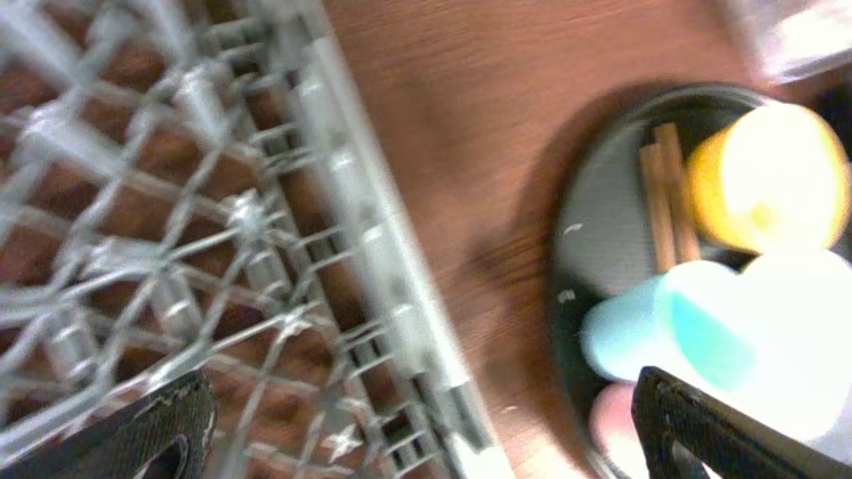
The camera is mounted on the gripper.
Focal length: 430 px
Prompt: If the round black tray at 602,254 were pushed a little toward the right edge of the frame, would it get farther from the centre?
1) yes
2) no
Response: 1

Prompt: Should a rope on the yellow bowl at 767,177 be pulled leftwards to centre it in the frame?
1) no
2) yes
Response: 2

